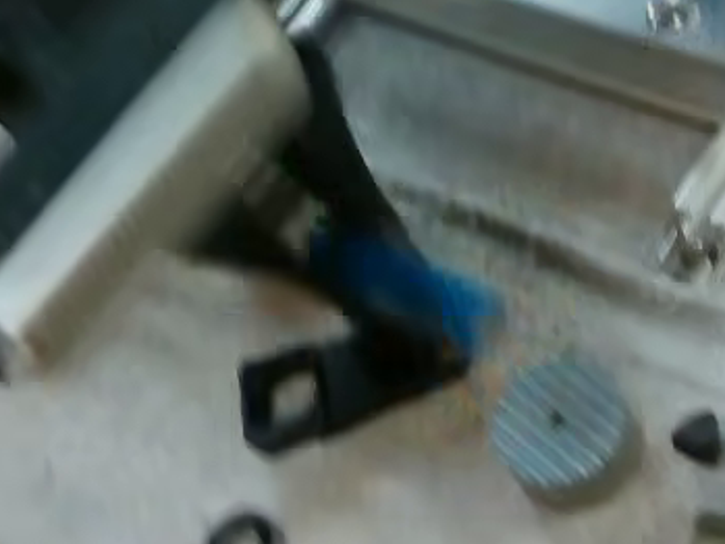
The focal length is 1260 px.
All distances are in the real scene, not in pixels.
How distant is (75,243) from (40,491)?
1.130 feet

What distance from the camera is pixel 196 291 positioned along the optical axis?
55.9 cm

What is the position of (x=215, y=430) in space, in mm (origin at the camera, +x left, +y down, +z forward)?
(60, 65, 522)

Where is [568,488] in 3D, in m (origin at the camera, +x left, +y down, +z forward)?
(-0.071, 0.076, 0.435)

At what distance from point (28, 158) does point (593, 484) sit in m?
0.277

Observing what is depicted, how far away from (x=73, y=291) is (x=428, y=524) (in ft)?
0.897

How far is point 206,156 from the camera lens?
23.3 cm

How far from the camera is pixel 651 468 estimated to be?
44.8 centimetres

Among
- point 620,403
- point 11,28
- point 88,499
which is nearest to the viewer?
point 11,28

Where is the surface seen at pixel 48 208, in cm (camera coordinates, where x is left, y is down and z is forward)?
(5.3, -1.1, 22.0)

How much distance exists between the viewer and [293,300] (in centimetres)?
53.8

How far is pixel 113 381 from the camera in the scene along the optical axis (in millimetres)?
553

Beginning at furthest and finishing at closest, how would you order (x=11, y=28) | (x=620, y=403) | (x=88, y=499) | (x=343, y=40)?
(x=343, y=40)
(x=88, y=499)
(x=620, y=403)
(x=11, y=28)

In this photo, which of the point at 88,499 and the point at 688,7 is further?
the point at 88,499

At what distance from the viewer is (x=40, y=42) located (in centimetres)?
24.7

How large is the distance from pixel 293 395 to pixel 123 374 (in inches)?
3.26

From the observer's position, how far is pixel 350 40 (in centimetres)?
59.3

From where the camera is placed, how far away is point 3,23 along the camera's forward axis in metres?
0.256

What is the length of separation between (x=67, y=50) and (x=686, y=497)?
0.943ft

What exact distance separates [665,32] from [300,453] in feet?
0.705

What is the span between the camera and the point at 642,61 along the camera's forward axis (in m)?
0.482

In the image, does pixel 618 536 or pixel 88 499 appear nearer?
pixel 618 536

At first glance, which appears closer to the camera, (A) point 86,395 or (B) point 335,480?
(B) point 335,480
